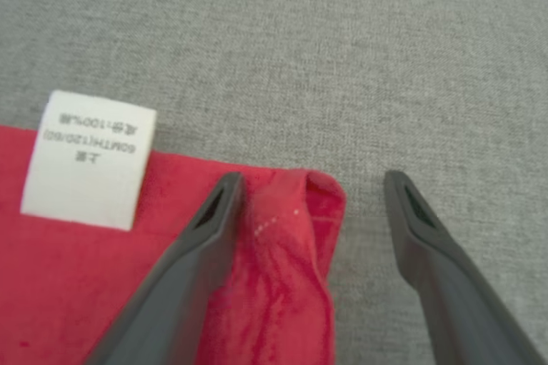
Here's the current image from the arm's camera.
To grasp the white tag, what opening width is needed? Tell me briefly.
My estimate is 26 millimetres.
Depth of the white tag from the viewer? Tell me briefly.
The depth is 86 millimetres.
